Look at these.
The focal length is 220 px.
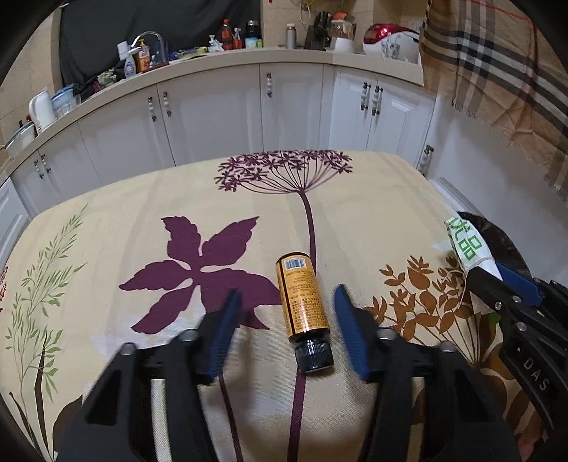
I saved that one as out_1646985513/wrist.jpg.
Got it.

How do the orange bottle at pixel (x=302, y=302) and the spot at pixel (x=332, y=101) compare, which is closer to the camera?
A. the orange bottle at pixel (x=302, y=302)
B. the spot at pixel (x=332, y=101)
A. the orange bottle at pixel (x=302, y=302)
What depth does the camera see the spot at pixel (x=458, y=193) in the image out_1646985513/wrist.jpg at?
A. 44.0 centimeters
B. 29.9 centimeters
A. 44.0 centimeters
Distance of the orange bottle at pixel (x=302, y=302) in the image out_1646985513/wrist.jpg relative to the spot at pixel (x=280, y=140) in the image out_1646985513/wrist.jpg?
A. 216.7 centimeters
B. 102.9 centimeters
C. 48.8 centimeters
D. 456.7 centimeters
B. 102.9 centimeters
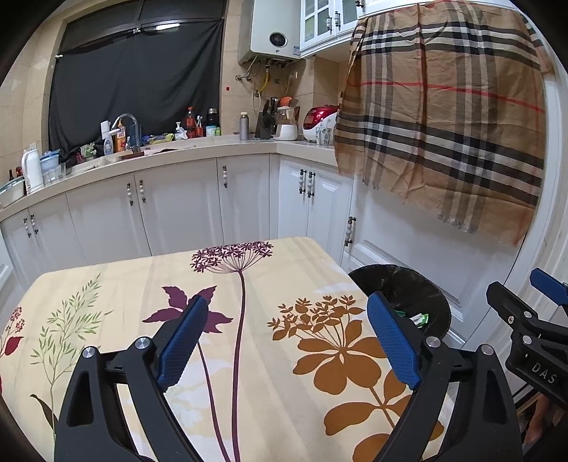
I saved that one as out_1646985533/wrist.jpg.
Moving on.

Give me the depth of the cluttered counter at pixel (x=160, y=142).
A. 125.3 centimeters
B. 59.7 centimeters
A. 125.3 centimeters
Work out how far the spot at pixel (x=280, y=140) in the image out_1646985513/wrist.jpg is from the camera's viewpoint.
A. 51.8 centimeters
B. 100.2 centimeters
B. 100.2 centimeters
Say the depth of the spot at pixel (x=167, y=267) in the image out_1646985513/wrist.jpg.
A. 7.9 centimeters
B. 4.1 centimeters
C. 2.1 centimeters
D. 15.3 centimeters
D. 15.3 centimeters
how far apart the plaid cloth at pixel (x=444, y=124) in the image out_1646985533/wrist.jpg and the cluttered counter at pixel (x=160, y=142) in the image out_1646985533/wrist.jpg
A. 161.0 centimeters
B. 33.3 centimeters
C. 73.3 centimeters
A. 161.0 centimeters
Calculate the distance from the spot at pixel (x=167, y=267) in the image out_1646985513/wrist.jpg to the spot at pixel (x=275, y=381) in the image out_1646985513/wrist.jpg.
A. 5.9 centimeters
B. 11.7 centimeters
B. 11.7 centimeters
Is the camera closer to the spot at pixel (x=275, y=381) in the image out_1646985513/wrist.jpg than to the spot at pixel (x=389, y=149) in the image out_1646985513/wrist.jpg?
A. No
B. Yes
B. Yes
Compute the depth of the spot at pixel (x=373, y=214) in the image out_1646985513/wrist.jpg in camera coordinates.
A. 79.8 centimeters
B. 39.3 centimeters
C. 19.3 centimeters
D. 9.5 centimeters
C. 19.3 centimeters
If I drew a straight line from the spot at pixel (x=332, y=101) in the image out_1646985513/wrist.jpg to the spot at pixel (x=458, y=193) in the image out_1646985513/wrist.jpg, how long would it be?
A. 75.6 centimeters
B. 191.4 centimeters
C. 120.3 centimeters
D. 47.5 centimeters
A. 75.6 centimeters
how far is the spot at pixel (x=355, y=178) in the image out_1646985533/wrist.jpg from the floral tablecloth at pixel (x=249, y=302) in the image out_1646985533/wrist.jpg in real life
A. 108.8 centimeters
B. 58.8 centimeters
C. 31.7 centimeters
B. 58.8 centimeters
